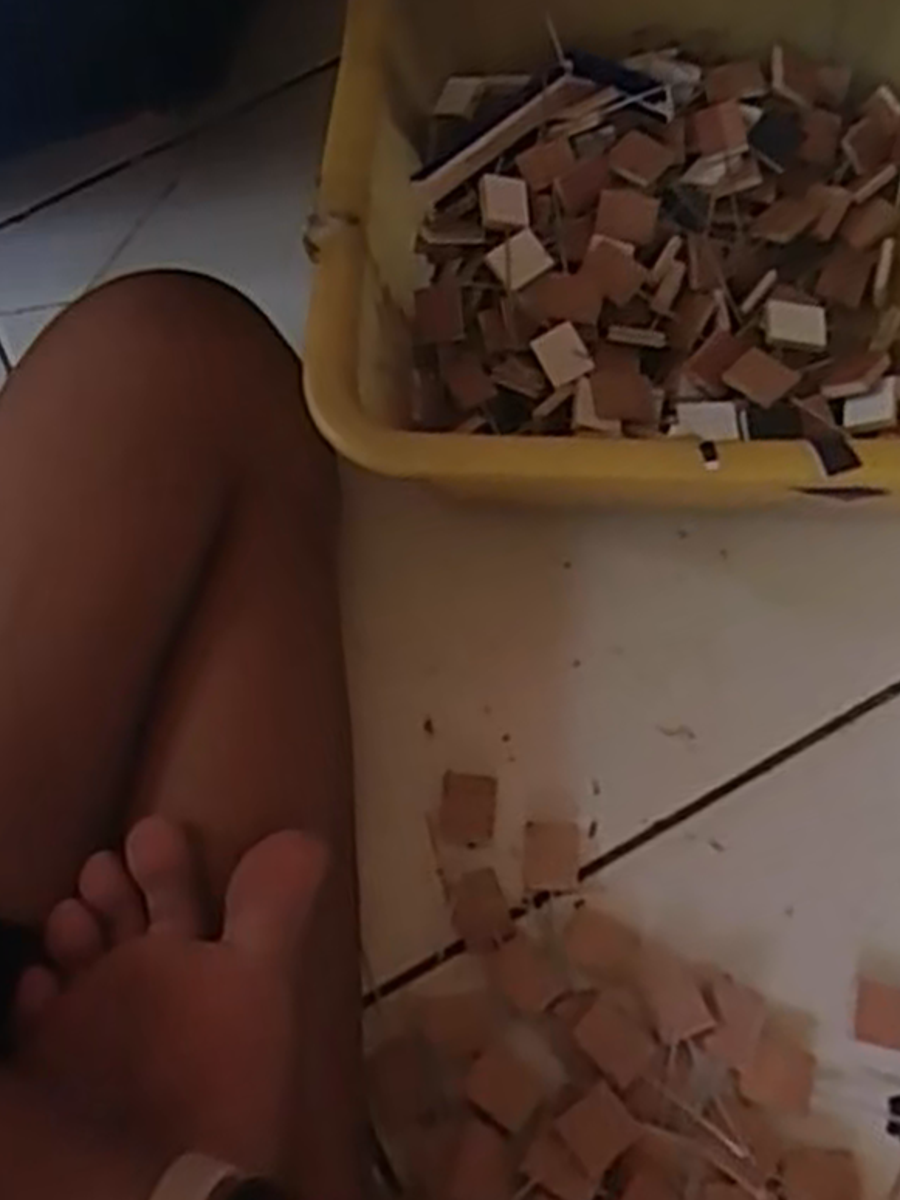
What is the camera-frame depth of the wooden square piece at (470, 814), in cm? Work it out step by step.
Opposite edges: (467, 772), (467, 848)
True size across the view ≈ 2.9 cm
Size in the image = 848 - 772 = 76 px
Focal length ≈ 1250 px
Depth = focal length · true size / size in the image = 1250 · 2.9 / 76 = 47.7 cm
